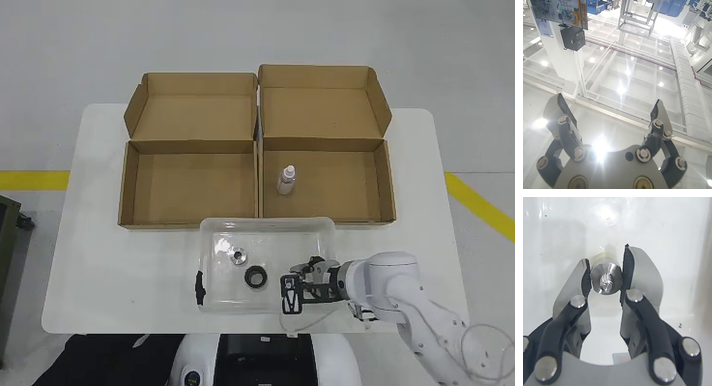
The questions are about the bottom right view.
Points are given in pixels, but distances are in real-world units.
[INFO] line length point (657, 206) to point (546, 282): 0.131 meters
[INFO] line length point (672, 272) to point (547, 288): 0.129 meters
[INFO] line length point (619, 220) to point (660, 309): 0.108 meters
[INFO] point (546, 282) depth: 0.153 meters
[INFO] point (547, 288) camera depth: 0.156 meters
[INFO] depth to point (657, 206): 0.141 meters
